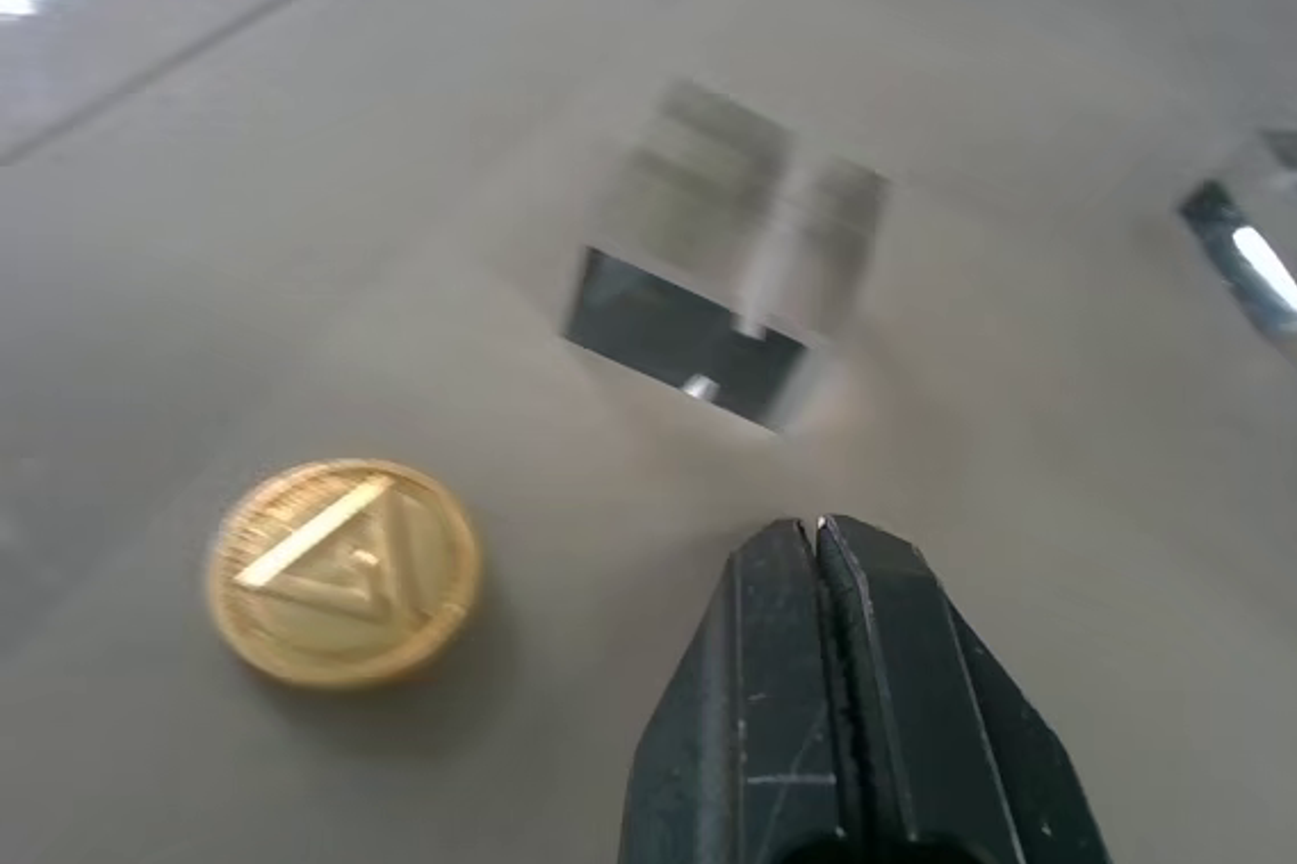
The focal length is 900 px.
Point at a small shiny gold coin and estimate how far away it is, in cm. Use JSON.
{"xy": [347, 561], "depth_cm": 9.6}
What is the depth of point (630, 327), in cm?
12.2
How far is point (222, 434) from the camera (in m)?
0.106
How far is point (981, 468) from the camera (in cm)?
13.2
